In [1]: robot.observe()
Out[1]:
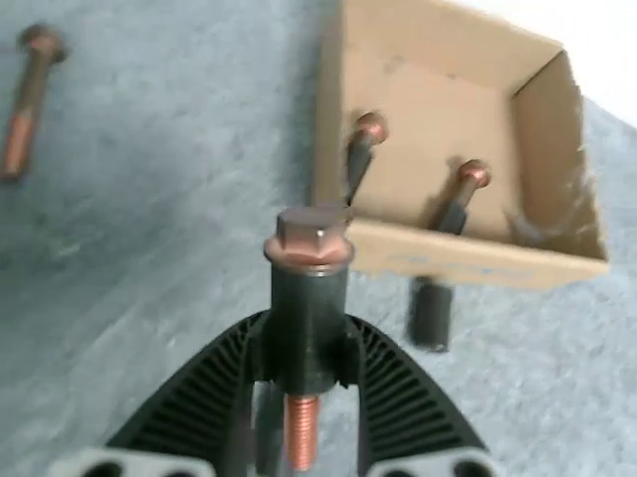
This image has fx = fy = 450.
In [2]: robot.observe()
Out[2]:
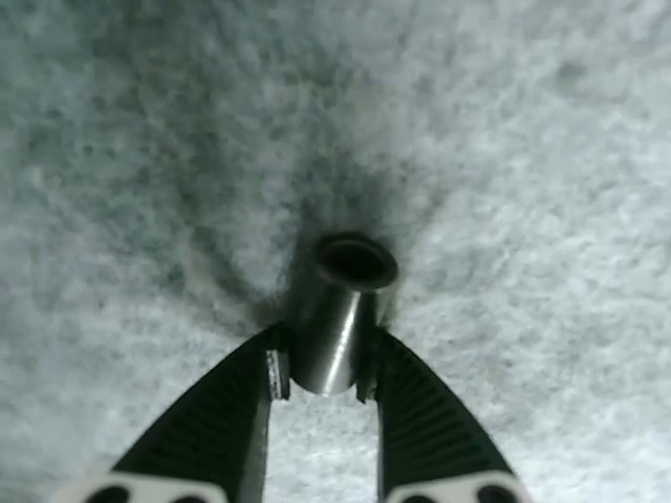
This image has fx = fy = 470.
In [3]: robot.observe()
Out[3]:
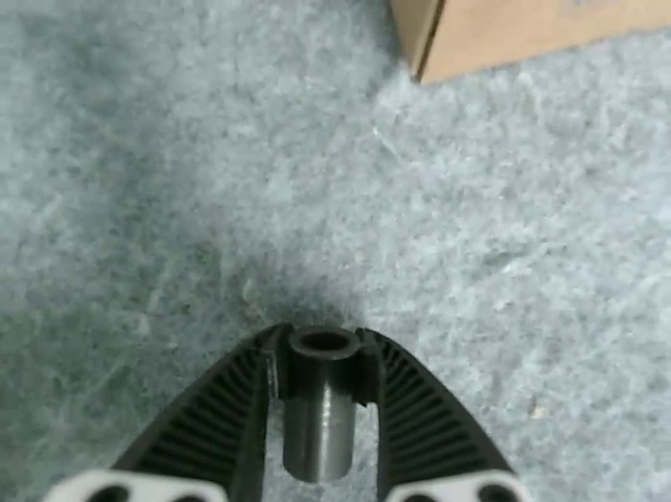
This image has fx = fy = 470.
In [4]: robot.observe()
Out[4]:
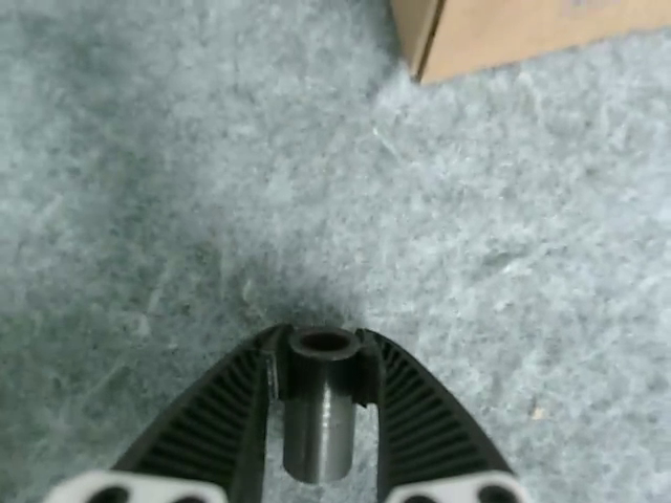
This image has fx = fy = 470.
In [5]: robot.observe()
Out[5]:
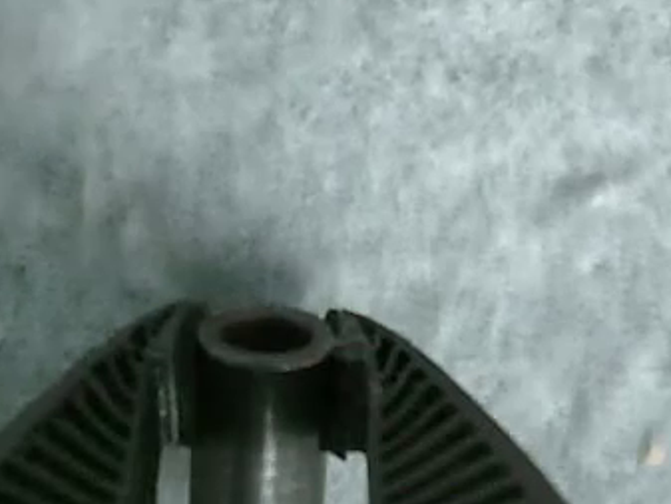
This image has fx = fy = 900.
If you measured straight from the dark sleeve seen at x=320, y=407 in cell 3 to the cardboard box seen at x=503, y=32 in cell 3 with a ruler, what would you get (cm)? It's about 10.4 centimetres.
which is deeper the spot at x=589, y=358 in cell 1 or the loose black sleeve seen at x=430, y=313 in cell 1 The spot at x=589, y=358 in cell 1 is the farther one.
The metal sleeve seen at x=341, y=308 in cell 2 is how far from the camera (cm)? That's 9.9 centimetres.
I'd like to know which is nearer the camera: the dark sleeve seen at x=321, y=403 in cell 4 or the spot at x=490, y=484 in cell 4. The spot at x=490, y=484 in cell 4 is the nearer one.
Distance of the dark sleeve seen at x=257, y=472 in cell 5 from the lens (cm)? 11.0 centimetres.
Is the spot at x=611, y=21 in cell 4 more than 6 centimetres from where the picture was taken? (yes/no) Yes.
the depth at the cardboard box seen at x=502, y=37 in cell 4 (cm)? About 12.6 centimetres.
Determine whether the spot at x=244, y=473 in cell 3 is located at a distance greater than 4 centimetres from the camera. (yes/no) Yes.
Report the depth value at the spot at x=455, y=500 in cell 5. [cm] 9.3 centimetres.
